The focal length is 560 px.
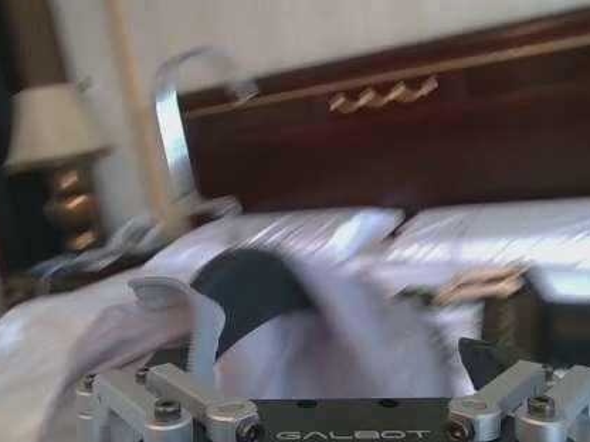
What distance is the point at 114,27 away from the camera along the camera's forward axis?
244.5 centimetres

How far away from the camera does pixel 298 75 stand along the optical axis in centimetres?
198.1

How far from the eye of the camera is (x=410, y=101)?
5.905 ft

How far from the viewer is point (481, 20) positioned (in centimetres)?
168.3

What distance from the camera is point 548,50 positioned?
5.111 ft

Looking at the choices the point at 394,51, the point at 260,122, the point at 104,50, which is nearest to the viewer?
the point at 394,51

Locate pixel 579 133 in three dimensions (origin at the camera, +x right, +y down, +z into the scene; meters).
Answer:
(0.812, -0.249, 1.573)

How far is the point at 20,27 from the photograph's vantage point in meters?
2.734

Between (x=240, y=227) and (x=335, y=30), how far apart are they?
773mm

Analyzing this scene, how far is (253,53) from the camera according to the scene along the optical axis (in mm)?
2122

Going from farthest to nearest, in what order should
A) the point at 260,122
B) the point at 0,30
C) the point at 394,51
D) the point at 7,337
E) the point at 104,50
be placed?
the point at 0,30
the point at 104,50
the point at 260,122
the point at 394,51
the point at 7,337

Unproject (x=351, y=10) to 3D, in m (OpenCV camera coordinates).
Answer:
(0.190, -0.711, 1.883)

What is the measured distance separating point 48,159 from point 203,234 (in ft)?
2.659

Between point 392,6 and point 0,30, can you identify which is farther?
point 0,30

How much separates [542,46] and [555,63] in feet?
0.197

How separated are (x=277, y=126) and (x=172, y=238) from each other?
80.6cm

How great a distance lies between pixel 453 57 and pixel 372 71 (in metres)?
0.269

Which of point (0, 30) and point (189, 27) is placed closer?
point (189, 27)

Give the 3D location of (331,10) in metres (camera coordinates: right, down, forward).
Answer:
(0.125, -0.724, 1.918)

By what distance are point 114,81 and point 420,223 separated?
161.5 centimetres

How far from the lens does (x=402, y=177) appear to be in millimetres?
1886

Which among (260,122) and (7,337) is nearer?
(7,337)

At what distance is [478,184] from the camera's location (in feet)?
5.776
